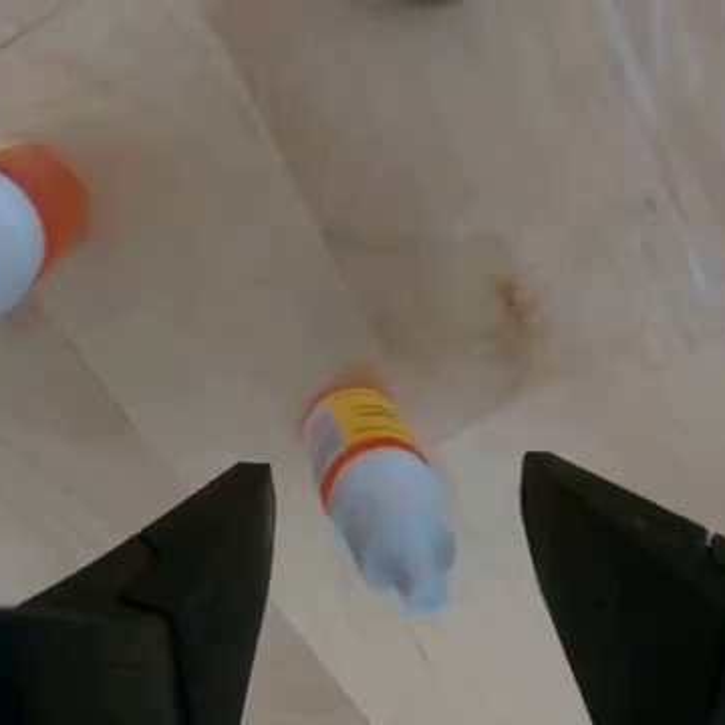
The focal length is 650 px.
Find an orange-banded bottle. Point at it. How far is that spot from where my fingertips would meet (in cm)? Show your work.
Where the fingertips would meet: pixel (400, 476), depth ≈ 10.9 cm
Orange-banded bottle: pixel (381, 490), depth ≈ 9.6 cm
Forward = object depth - fingertip depth = 9.6 - 10.9 = -1.3 cm
Right of the fingertips ≈ -0.4 cm
Down from the fingertips ≈ 0.0 cm
Total distance = √(forward² + right² + down²) = √((-1.3)² + (-0.4)² + 0.0²) = 1.4 cm
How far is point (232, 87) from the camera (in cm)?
9.9
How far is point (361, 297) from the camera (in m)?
0.117
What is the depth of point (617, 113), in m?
0.113
